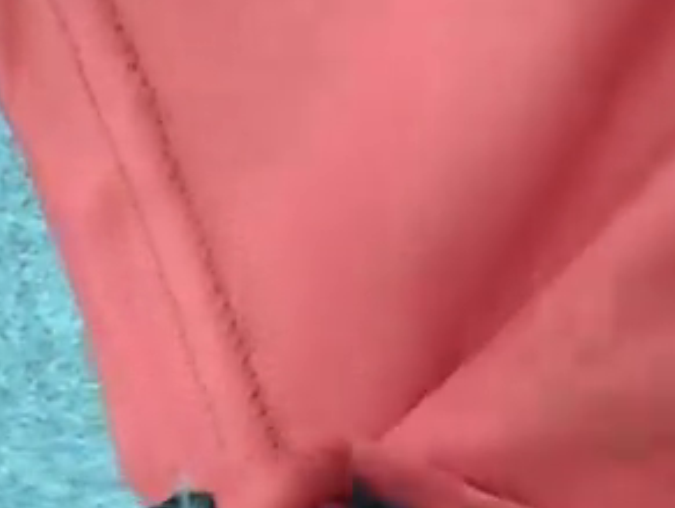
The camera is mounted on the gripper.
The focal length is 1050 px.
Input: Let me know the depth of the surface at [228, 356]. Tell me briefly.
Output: The depth of the surface at [228, 356] is 5.5 in.
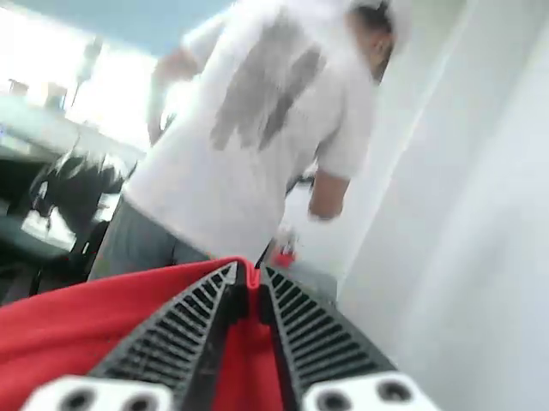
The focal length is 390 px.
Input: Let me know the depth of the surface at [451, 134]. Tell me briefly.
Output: The depth of the surface at [451, 134] is 76.1 in.
